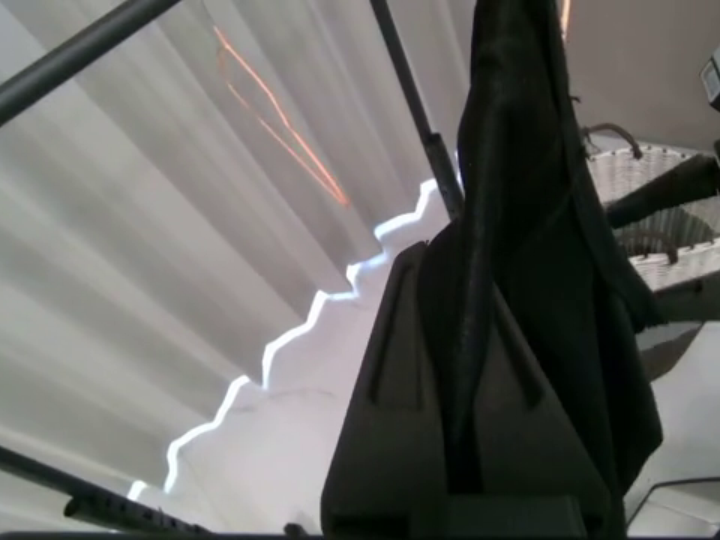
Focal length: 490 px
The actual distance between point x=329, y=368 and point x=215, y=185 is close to 64 cm.
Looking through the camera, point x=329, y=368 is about 151 cm away.
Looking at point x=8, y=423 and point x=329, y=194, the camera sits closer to point x=8, y=423.
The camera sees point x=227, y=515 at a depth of 134 cm.
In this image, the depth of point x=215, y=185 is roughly 126 cm.
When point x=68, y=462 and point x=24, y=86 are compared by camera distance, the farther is point x=68, y=462.
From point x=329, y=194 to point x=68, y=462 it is 101 cm.
